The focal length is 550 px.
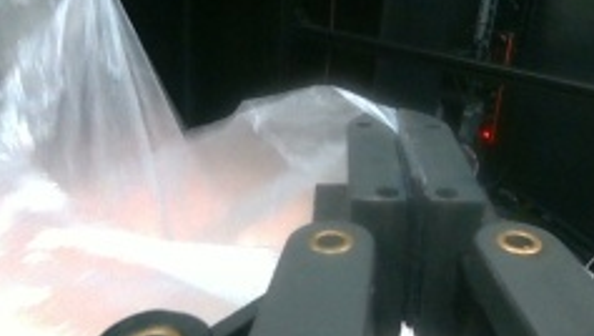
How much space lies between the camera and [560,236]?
172.8 cm

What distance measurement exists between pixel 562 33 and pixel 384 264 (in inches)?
77.33

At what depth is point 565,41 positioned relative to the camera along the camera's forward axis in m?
1.762

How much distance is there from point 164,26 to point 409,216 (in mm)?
1406

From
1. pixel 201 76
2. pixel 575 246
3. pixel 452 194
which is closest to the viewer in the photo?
pixel 452 194

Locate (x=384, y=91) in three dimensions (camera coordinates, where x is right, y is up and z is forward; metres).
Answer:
(0.246, 0.212, 1.482)

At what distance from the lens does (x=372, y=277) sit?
0.217ft

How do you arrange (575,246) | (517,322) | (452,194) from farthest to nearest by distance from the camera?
(575,246) → (452,194) → (517,322)

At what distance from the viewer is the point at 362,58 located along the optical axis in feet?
4.705

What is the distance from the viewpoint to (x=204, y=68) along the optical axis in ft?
4.924

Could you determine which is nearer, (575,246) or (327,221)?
(327,221)

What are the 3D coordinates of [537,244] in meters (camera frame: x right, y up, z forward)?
(0.032, -0.010, 0.069)

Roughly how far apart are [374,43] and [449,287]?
1.272 meters

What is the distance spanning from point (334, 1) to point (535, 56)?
0.852 m

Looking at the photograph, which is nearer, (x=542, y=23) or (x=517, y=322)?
(x=517, y=322)

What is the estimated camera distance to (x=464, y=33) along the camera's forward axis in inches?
76.57

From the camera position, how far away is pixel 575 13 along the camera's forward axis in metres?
1.714

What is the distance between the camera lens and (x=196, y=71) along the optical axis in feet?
4.889

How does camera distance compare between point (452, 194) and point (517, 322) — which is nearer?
point (517, 322)

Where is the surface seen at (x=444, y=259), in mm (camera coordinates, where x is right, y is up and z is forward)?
(22, -13, 79)

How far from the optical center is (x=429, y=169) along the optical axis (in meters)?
0.086

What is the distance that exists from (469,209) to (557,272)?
0.62 inches
